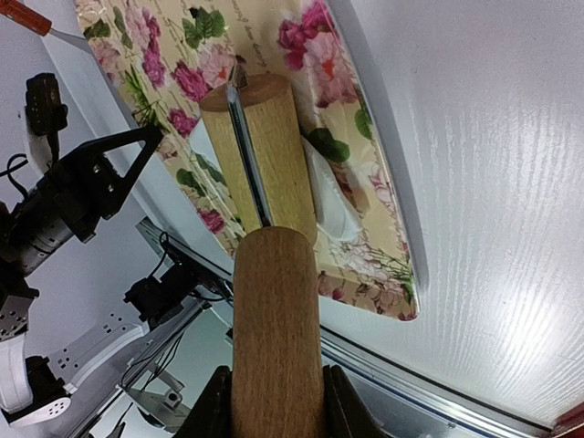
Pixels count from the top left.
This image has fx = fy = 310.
Question: Quick sanity check: pixel (418, 280) more than 40 cm out from the camera? True or false?
Answer: false

Question: nearer the camera? pixel (385, 347) or pixel (440, 142)
Answer: pixel (440, 142)

Question: Compare the depth of pixel (521, 410) and pixel (426, 93); which is closer to the camera?
Answer: pixel (426, 93)

Question: What distance is pixel (211, 99) from the camera at (cm)?
Answer: 12.7

Question: Estimate the camera's range to pixel (26, 240). Measure in cm.
Answer: 22.0

